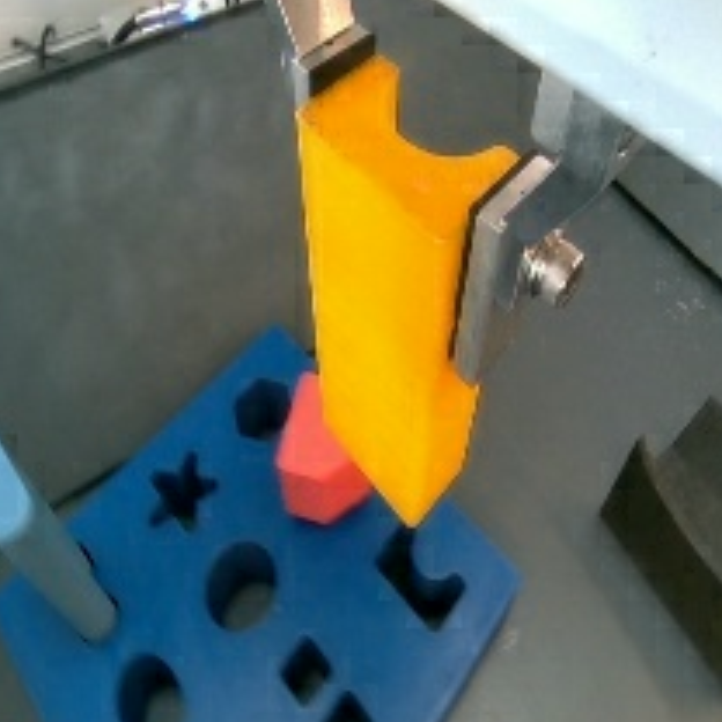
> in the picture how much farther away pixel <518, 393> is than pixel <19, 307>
6.4 cm.
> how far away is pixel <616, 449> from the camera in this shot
42.2 cm.
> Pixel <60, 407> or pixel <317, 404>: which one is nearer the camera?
Pixel <317, 404>.
